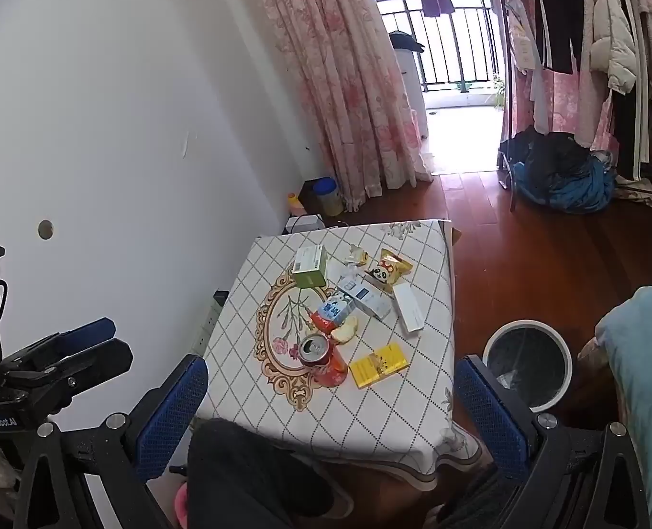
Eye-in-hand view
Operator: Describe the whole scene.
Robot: A table against a white wall is covered with a diamond-patterned cloth and holds a red can, several small boxes and some packets. Black and blue gripper jaws reach in from the left and right, and a round bin stands on the reddish-brown floor. Behind are pink floral curtains, hanging clothes and a bright opening with a railing beyond it.
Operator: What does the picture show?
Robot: A small table with a patterned cloth holds a red can, small boxes and snack packets, with gripper jaws visible on both sides.
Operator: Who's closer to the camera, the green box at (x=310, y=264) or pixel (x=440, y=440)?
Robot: Pixel (x=440, y=440).
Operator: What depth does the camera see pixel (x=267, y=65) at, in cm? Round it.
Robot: Approx. 128 centimeters.
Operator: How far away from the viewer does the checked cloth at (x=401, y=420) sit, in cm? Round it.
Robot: Approx. 43 centimeters.
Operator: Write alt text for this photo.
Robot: A cloth-covered table with a drink can, boxes and packets in a room with a wooden floor.
